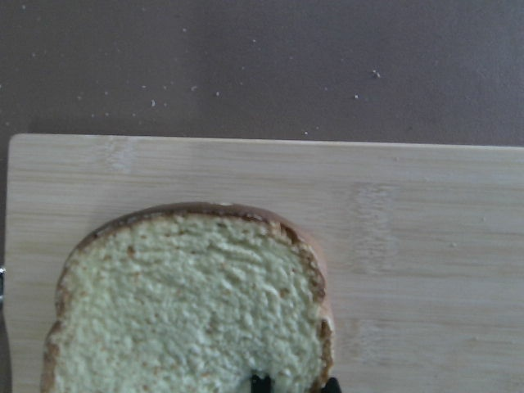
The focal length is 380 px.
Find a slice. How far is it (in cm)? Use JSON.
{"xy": [189, 311], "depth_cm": 13.9}
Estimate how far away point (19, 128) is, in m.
0.186
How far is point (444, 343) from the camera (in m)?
0.154
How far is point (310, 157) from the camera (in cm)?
15.9
